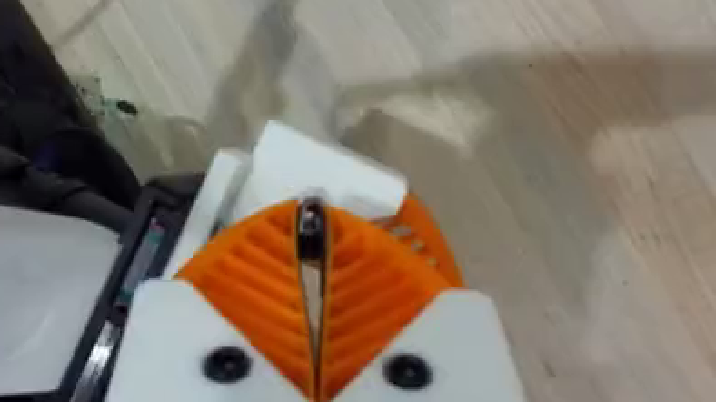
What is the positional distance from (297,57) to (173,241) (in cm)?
20.1

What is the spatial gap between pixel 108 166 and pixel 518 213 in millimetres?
252

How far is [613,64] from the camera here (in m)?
0.36

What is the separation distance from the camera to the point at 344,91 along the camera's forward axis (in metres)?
0.39

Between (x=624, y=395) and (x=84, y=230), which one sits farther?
(x=624, y=395)

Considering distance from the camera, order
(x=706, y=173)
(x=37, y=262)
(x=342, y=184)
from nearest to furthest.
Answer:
(x=37, y=262)
(x=342, y=184)
(x=706, y=173)

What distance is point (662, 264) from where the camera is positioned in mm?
374

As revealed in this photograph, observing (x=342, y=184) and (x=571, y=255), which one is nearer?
(x=342, y=184)

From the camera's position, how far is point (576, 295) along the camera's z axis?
1.262ft

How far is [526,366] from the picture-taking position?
398 millimetres

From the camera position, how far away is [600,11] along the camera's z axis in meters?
0.35

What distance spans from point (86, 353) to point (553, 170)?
0.26m

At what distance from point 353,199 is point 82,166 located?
0.25 m

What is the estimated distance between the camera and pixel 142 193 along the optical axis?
0.22 meters

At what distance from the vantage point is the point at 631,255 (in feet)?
1.23

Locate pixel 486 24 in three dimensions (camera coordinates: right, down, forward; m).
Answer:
(0.069, -0.096, 0.366)

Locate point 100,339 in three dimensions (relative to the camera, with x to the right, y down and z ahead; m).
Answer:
(-0.086, 0.046, 0.217)

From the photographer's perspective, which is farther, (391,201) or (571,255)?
(571,255)

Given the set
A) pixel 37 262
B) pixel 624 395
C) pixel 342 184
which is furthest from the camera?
pixel 624 395

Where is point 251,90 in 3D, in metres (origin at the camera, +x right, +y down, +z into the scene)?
(-0.065, -0.067, 0.397)

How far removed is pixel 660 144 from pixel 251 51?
0.23 meters

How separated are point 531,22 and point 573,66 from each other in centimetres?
3.2

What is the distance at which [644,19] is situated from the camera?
352 mm
